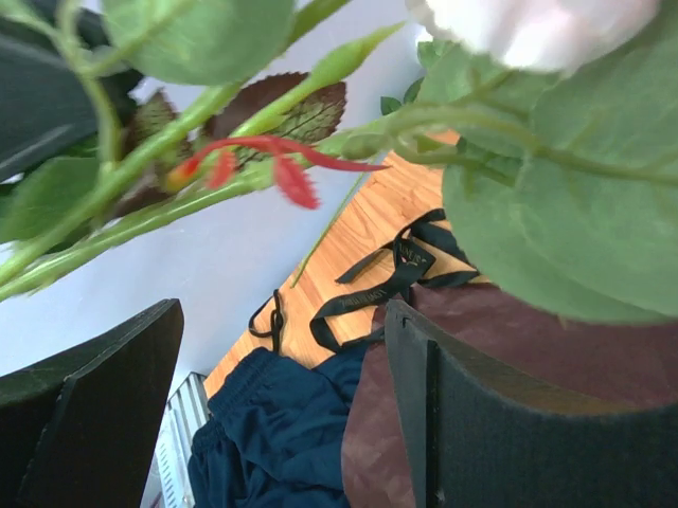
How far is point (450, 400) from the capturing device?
3.41 inches

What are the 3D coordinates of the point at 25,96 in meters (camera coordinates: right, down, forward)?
(-0.067, -0.034, 0.090)

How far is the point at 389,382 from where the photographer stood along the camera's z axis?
467 mm

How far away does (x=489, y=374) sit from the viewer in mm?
88

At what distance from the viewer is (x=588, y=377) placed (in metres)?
0.386

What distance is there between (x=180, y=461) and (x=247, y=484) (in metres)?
0.203

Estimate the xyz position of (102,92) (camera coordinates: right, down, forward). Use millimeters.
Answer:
(-48, -33, 87)

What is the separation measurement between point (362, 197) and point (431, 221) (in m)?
0.137

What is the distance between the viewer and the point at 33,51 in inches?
3.26

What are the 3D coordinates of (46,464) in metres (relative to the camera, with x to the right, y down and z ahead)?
(-0.045, 0.033, 0.066)

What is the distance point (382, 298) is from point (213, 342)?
1.149 ft

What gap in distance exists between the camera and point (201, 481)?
0.592 m

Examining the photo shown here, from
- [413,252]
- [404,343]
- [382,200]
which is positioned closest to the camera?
[404,343]

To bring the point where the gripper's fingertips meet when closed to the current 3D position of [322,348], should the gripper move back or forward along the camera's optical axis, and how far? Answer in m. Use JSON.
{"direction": "forward", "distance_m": 0.448}

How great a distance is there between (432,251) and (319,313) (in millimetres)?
176

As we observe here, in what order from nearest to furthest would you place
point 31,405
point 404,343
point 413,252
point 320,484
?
point 31,405 → point 404,343 → point 320,484 → point 413,252

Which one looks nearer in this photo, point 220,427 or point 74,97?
point 74,97

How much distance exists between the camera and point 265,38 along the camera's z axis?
88mm

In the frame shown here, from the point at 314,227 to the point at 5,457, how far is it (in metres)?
0.672

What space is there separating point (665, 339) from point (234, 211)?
0.505 meters

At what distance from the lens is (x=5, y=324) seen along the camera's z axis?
57.7 cm

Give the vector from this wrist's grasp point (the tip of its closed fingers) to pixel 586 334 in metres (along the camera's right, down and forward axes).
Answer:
(0.227, 0.050, 0.255)

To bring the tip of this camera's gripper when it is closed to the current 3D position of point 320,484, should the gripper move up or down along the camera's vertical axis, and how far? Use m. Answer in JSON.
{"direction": "down", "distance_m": 0.227}

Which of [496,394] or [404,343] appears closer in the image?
[496,394]

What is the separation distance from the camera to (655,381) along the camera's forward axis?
1.179ft

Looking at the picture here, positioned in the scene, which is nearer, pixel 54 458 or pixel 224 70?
pixel 54 458

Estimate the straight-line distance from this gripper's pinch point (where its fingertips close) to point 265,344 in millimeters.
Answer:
548
